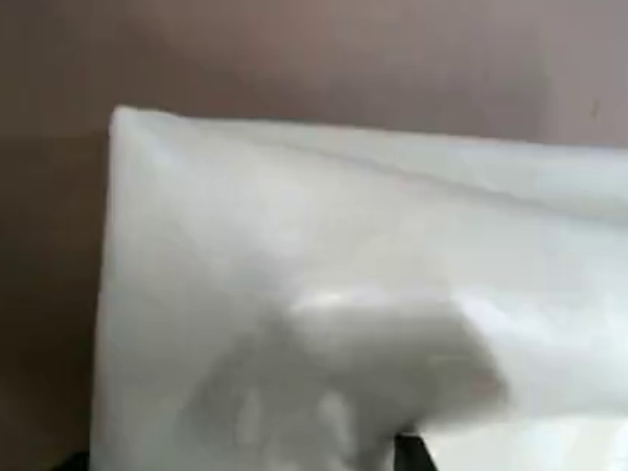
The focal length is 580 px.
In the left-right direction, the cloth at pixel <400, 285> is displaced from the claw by 34 millimeters to the right.
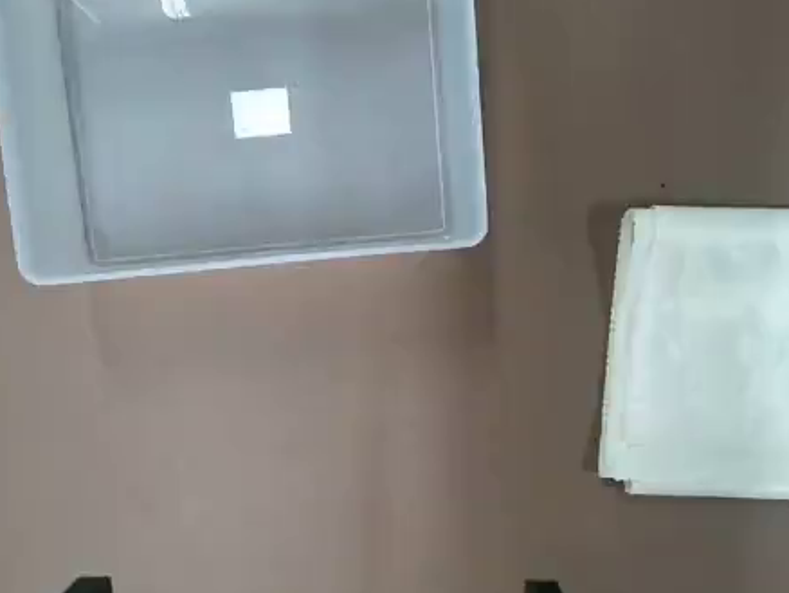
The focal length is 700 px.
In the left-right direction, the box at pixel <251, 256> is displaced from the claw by 74 millimeters to the left.
